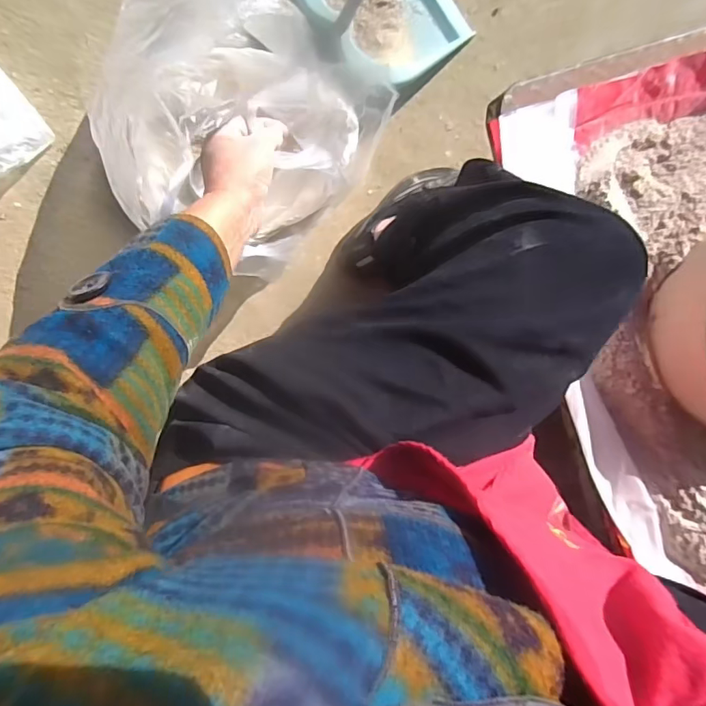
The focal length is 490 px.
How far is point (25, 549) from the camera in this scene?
6.01 inches

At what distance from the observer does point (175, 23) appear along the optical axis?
0.48 m

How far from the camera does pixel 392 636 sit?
122 millimetres

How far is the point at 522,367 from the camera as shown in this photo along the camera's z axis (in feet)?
1.21

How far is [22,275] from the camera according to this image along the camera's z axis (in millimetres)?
710

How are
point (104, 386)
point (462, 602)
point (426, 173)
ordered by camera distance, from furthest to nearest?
1. point (426, 173)
2. point (104, 386)
3. point (462, 602)

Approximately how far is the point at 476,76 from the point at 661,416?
1.994 ft

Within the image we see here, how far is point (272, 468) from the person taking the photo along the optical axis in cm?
30.8

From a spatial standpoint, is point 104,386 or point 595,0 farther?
point 595,0

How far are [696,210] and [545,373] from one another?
441mm

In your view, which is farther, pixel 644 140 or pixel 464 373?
pixel 644 140

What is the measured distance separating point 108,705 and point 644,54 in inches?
33.30

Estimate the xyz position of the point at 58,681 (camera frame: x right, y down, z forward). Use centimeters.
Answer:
(-5.1, 5.6, 8.1)

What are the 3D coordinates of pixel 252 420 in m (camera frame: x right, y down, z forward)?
(-0.080, 0.052, 0.378)

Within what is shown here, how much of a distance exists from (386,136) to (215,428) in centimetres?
64.0

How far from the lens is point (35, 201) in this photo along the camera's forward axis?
69.8 centimetres

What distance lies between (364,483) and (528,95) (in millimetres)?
553

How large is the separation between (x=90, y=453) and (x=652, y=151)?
0.75 m

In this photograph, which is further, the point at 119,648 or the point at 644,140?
the point at 644,140

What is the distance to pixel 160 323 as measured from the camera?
303 millimetres

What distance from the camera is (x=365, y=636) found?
0.12 meters

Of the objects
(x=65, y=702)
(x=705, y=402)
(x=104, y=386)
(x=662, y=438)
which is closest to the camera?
(x=65, y=702)

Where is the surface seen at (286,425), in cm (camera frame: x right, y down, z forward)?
(-5.3, 5.4, 37.4)
